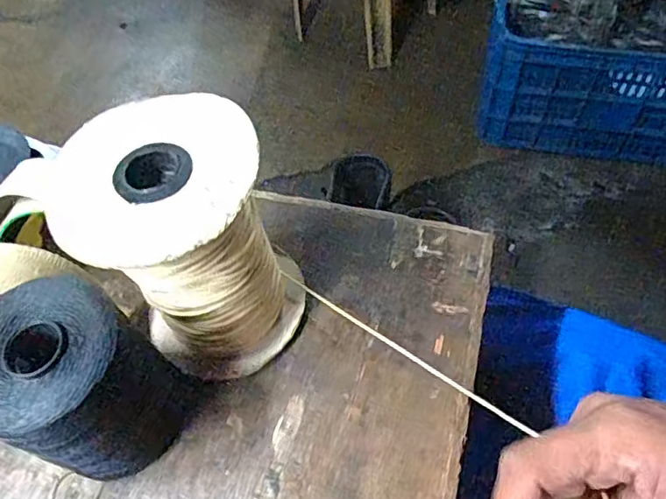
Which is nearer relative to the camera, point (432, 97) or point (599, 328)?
point (599, 328)

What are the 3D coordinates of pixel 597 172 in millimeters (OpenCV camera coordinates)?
(606, -176, 1308)

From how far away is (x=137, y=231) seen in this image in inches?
10.00

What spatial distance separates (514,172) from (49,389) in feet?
4.04

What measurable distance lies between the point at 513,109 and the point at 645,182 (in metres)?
0.34

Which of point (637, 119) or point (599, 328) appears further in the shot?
point (637, 119)

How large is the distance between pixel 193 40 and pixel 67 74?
0.36m

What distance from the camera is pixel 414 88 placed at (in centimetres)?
133.5

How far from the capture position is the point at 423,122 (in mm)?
1337

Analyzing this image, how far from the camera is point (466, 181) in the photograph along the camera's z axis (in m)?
1.32

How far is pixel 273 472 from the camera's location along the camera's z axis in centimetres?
32.6

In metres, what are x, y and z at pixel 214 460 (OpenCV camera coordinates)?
(-0.069, 0.123, 0.333)

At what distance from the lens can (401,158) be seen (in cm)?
136.9

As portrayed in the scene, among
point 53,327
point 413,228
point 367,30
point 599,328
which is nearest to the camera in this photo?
point 53,327

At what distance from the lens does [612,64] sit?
1.09 meters

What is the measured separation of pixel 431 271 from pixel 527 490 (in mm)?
187

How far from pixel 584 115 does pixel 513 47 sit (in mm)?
238

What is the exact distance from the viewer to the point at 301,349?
365mm

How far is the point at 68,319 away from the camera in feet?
0.90

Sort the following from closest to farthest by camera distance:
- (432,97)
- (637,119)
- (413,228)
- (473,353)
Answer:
(473,353) → (413,228) → (637,119) → (432,97)

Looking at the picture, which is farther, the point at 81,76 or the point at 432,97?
the point at 81,76

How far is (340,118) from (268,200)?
39.20 inches

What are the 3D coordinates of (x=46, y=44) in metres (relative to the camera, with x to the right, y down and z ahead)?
(-0.796, -0.570, 1.581)
